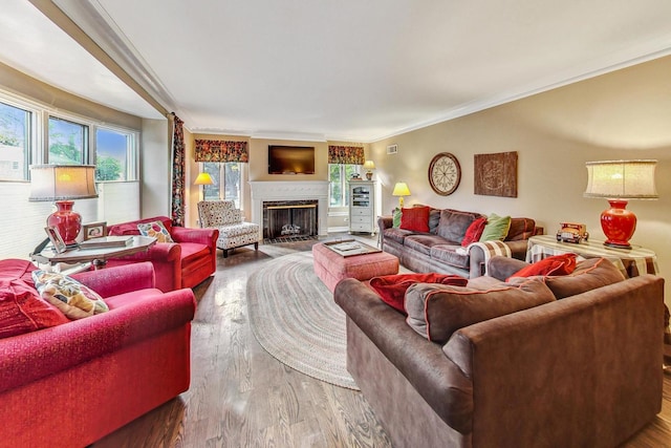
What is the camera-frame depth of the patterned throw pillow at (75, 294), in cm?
148.1
